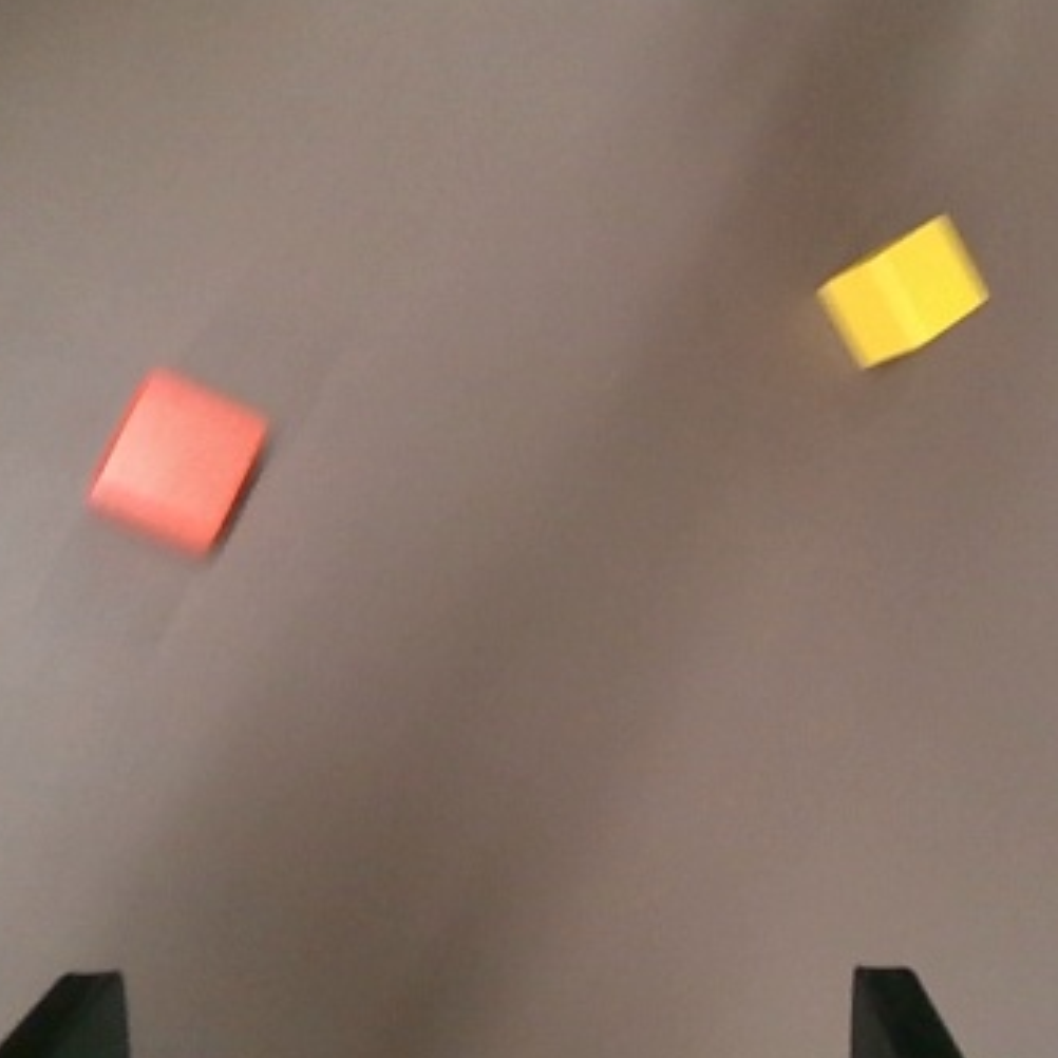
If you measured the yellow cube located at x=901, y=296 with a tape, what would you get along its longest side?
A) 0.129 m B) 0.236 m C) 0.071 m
C
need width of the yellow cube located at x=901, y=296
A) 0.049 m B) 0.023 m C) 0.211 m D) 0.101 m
A
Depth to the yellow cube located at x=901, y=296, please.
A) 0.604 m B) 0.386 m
A
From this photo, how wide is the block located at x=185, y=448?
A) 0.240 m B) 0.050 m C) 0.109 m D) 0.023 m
B
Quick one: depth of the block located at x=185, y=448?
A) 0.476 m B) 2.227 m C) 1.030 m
A
